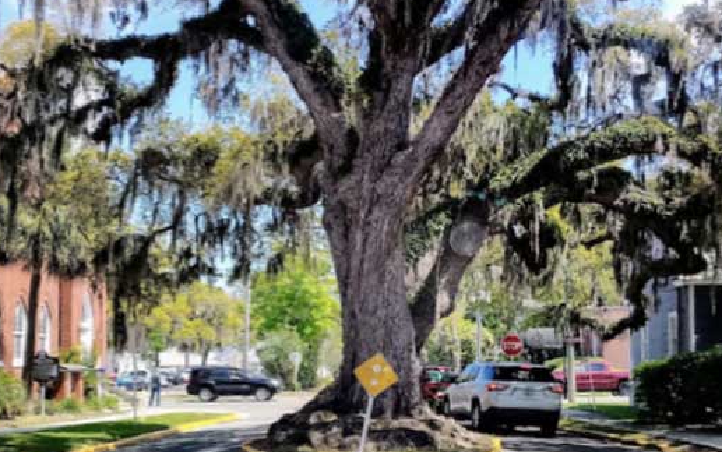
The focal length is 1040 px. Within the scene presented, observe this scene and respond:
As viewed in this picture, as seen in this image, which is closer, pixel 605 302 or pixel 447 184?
pixel 447 184

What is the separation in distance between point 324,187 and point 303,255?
8753 millimetres

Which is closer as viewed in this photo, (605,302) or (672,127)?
(672,127)

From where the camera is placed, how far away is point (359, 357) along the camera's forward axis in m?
17.1

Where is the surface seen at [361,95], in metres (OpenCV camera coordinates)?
(0.00, -2.21, 17.70)

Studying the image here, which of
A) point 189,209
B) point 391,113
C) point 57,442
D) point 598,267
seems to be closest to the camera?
point 391,113

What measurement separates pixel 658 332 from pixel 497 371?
14502mm

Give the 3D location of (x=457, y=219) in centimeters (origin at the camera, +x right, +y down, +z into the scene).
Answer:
(206, -13, 2223)

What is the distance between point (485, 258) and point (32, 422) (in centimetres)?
1419

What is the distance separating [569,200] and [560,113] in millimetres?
1956

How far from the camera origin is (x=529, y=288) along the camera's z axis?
99.5 feet

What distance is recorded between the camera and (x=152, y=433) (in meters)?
25.9

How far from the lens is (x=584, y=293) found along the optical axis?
35.4 meters

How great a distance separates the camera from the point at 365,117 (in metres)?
17.6

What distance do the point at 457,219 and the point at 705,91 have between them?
601 centimetres

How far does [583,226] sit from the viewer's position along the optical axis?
27058 mm

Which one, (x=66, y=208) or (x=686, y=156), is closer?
(x=686, y=156)

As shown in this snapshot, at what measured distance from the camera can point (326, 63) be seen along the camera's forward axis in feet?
57.3

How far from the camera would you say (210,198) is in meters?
22.7

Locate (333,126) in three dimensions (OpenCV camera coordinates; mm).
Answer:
(-471, -1687, 17683)

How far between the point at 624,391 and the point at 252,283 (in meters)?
23.0

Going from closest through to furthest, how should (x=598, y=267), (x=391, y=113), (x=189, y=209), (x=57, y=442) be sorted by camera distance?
1. (x=391, y=113)
2. (x=57, y=442)
3. (x=189, y=209)
4. (x=598, y=267)

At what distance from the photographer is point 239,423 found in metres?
31.1
